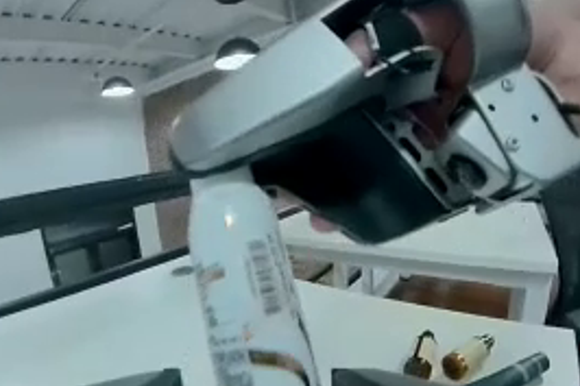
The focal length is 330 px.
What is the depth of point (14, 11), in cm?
312.1
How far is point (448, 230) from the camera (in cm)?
82.1
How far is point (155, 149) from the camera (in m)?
6.629
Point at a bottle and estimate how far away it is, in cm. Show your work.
Position in the image: (258, 339)
Edges: (207, 339), (298, 316)
Size in pixels = √((298 − 207)² + (339 − 316)²) = 94 px
Physical size ≈ 3.7 cm
Depth = focal length × physical size / size in pixels = 330 × 3.7 / 94 = 13.0 cm
